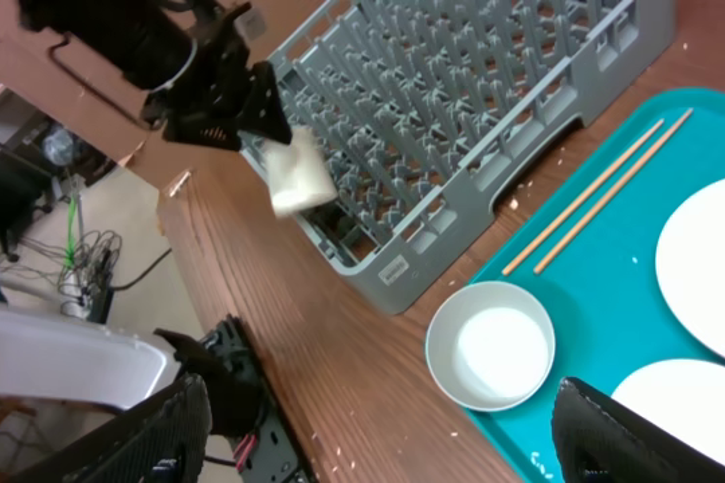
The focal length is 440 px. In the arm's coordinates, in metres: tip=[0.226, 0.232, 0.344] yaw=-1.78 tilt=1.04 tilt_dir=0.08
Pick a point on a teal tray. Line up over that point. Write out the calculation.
Teal tray: pixel (619, 330)
Where the gripper would land: (557, 476)
Gap right in the image: about 0.076 m
Gap up in the image: about 0.116 m
Image right, in the arm's axes = (cos(yaw), sin(yaw)) = (cos(-1.78), sin(-1.78)) = (-0.208, -0.978)
Image up, in the arm's axes = (-sin(yaw), cos(yaw)) = (0.978, -0.208)
Move = gap right * image right + gap up * image up = 0.076 * (-0.208, -0.978) + 0.116 * (0.978, -0.208) = (0.098, -0.098) m
New position = tip + move = (0.226, 0.232) + (0.098, -0.098) = (0.324, 0.134) m
Length of the move = sqrt(0.098^2 + (-0.098)^2) = 0.139 m
Lined up to begin with (within 0.02 m)? 0.139 >= 0.02, so no
